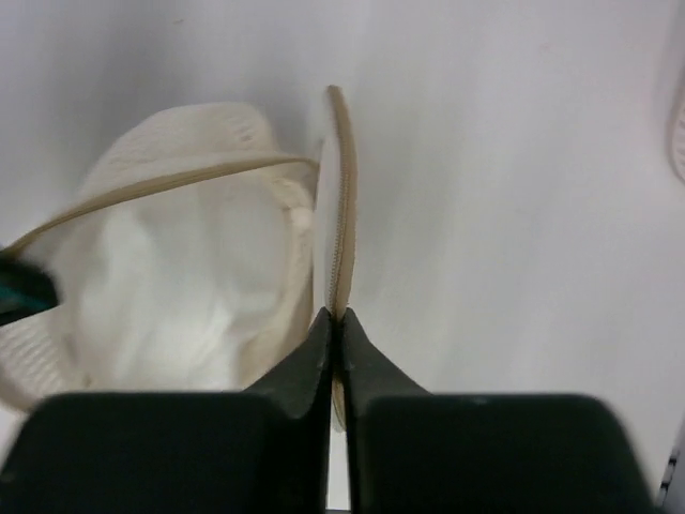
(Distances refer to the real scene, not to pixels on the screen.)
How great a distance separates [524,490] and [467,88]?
0.350m

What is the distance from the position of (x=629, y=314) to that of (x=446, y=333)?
8.00 inches

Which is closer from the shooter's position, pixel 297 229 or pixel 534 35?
pixel 297 229

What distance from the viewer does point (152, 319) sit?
0.273 metres

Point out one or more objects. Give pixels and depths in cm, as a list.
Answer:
- bra (182,289): 28.4 cm

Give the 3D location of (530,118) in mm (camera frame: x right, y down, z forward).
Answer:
(160, -118, 351)

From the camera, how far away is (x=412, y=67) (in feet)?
1.046

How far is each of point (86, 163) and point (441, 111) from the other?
259 mm

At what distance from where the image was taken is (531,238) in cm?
36.9

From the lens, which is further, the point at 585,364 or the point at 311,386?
the point at 585,364

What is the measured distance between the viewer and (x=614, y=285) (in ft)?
1.320

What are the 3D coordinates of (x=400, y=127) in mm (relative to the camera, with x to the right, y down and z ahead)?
(47, -101, 323)

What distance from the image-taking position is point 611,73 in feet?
1.197

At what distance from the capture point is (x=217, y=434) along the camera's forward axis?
38 millimetres

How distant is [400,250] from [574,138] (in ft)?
0.615

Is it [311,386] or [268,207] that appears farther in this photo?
[268,207]

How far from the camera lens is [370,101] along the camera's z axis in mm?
314

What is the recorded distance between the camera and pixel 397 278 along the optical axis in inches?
13.46
